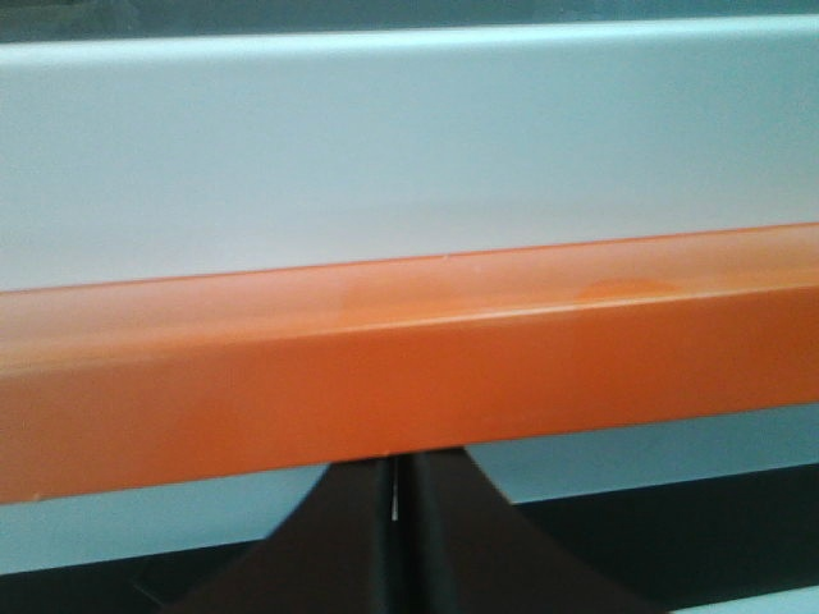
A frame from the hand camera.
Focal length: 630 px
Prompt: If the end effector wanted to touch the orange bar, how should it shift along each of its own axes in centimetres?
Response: 3.2 centimetres left, 2.9 centimetres up, 2.6 centimetres back

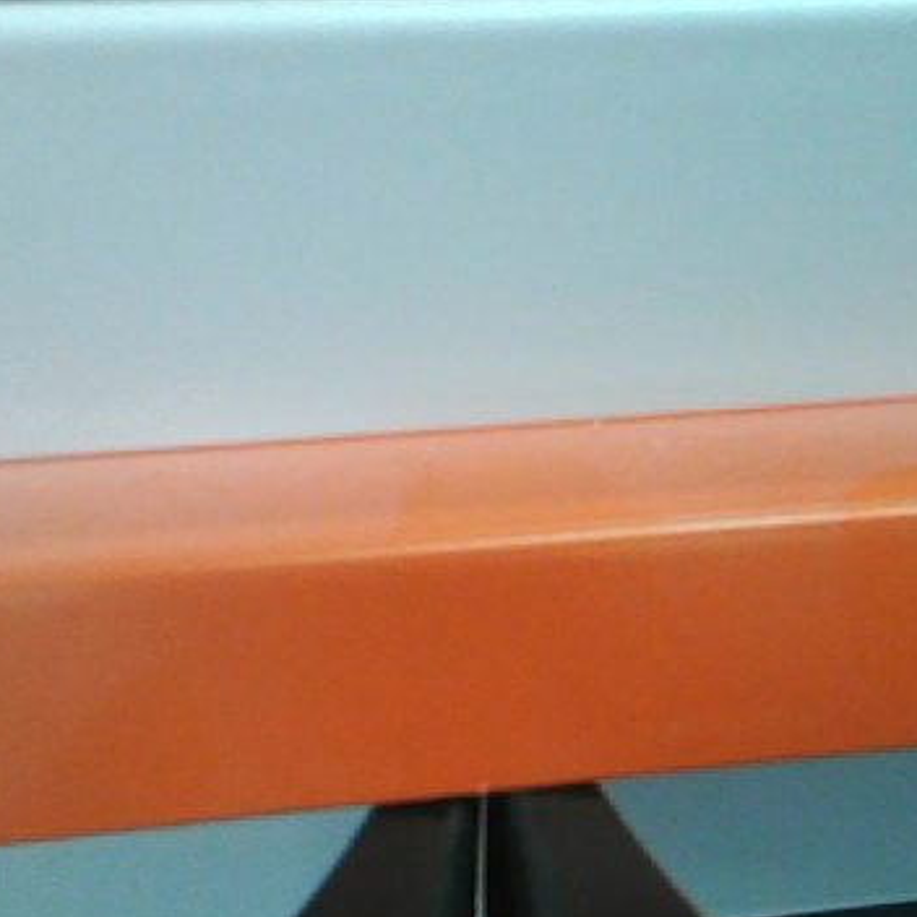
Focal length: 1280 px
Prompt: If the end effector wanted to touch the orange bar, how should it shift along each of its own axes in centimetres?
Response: 3.2 centimetres left, 2.8 centimetres up, 2.0 centimetres back

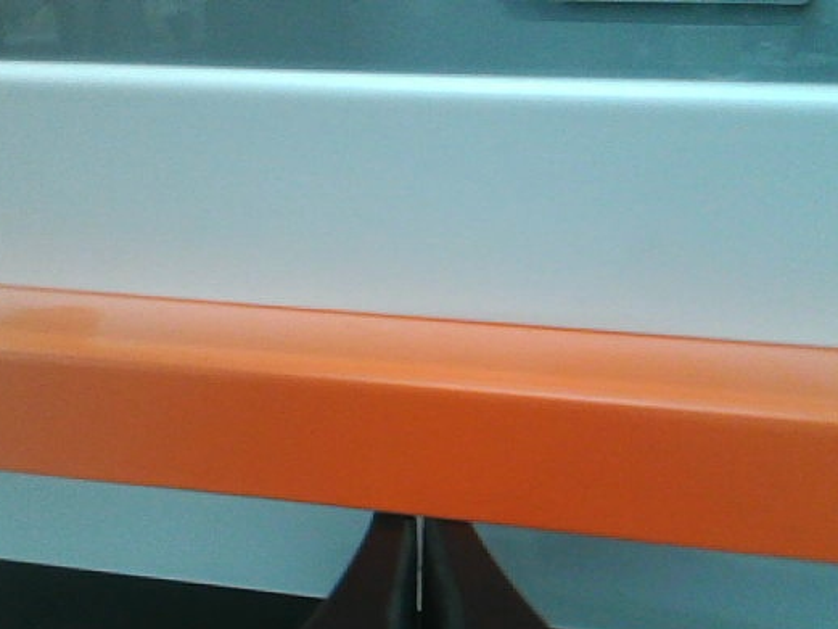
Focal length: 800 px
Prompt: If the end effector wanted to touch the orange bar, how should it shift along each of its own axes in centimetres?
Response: 3.7 centimetres right, 2.4 centimetres up, 0.9 centimetres back

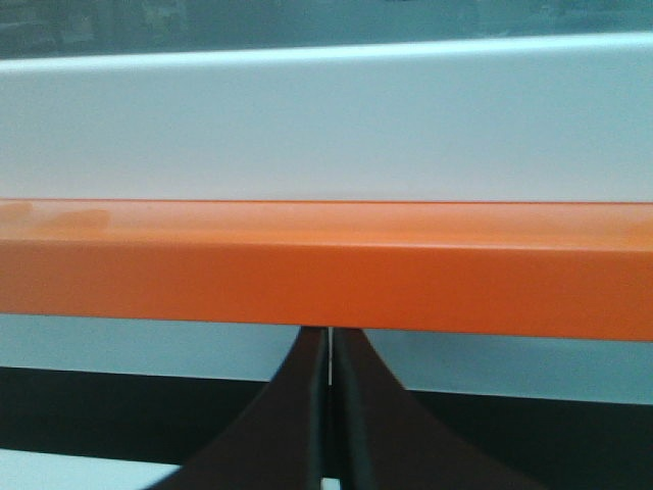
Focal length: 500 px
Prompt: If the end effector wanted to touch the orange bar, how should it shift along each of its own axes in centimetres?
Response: 3.8 centimetres right, 2.6 centimetres up, 0.9 centimetres back

